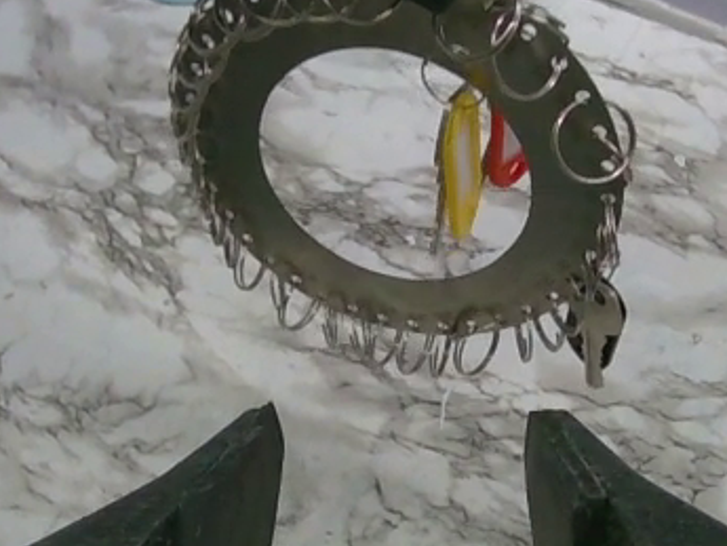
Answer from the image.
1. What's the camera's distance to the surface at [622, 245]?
about 52.5 cm
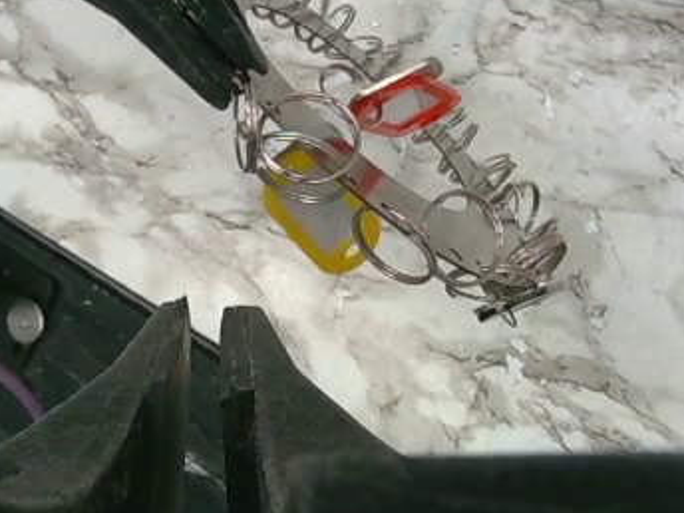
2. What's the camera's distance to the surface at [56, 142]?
about 49.9 cm
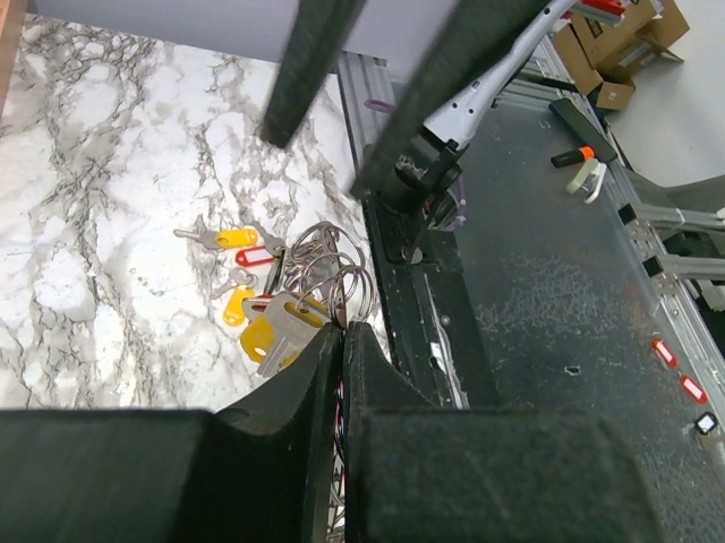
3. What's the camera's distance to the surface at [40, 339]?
about 39.6 cm
